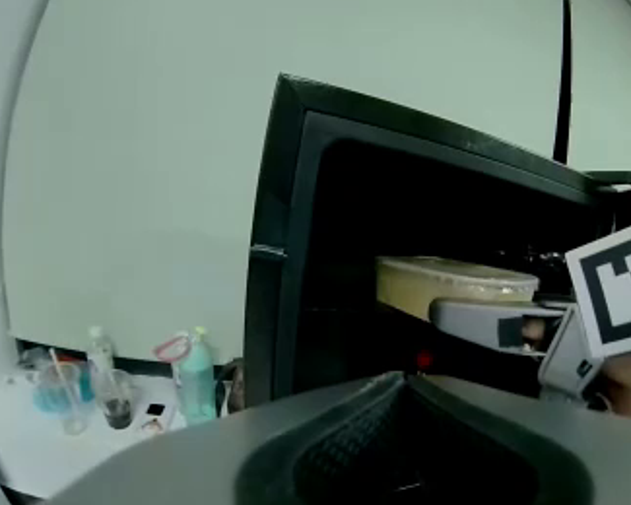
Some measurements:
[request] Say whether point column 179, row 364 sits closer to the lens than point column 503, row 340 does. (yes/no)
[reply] no
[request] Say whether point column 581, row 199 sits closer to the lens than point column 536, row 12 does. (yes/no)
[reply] yes
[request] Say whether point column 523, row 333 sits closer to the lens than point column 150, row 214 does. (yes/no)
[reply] yes
